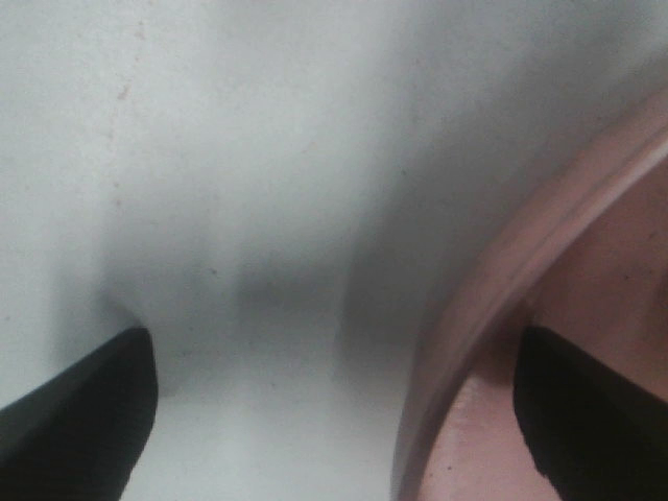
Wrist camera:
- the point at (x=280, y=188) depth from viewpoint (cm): 11.3
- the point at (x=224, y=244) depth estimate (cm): 11.6
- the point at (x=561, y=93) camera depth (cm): 11.2
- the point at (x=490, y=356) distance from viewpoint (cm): 12.0
